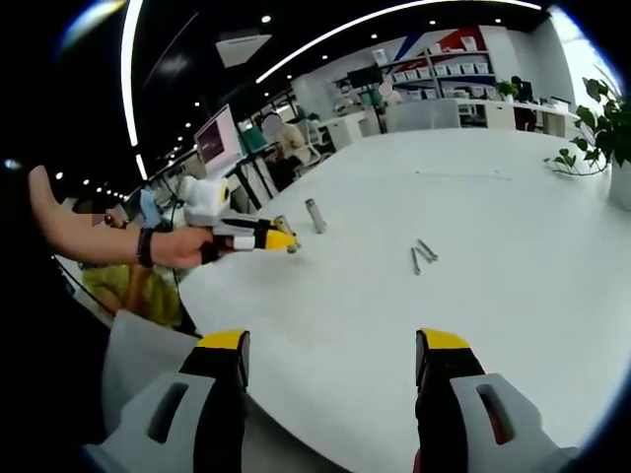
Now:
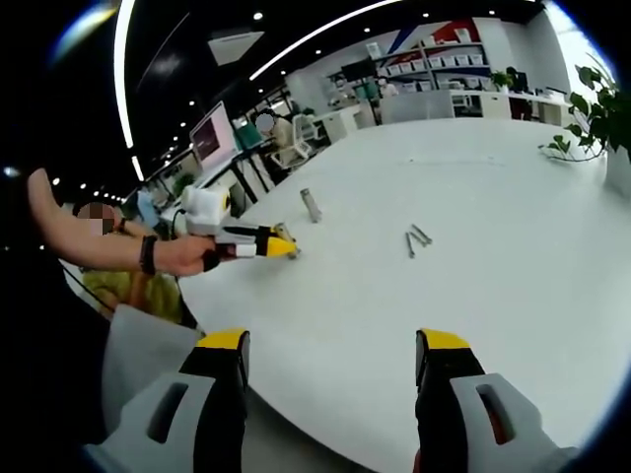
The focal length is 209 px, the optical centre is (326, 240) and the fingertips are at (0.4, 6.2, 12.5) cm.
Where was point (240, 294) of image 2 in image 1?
[240, 295]
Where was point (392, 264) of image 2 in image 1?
[397, 275]
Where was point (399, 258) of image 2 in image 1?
[404, 270]
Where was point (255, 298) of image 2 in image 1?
[256, 299]
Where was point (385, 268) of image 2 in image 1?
[389, 282]
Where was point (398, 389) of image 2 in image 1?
[397, 395]
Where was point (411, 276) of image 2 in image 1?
[416, 289]
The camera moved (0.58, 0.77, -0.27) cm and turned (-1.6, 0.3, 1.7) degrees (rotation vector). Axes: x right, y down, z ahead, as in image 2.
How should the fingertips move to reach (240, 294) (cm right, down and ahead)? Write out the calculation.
In image 1: (240, 295)
Lens distortion: small
Without the rotation = (240, 295) rotated by (1.6, -0.3, -1.7) degrees = (241, 291)
Parallax in y = 291 - 294 = -3 px, too small to triangulate
Depth ≈ 34.0 cm
Right of the camera ≈ -15.3 cm
Down from the camera ≈ 9.5 cm
Offset = (right, down, depth) - fingertips = (-15.3, 9.5, 34.0) - (0.4, 6.2, 12.5) = (-15.7, 3.3, 21.5) cm
Between the fingers? no
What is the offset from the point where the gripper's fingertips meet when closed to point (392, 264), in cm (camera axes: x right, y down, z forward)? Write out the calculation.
In image 1: (397, 275)
Lens distortion: small
Without the rotation = (397, 275) rotated by (1.6, -0.3, -1.7) degrees = (396, 267)
Parallax in x = 396 - 392 = 4 px, too small to triangulate
Depth ≈ 26.6 cm
Right of the camera ≈ 8.8 cm
Down from the camera ≈ 3.2 cm
Offset = (right, down, depth) - fingertips = (8.8, 3.2, 26.6) - (0.4, 6.2, 12.5) = (8.4, -3.0, 14.1) cm
Between the fingers? no
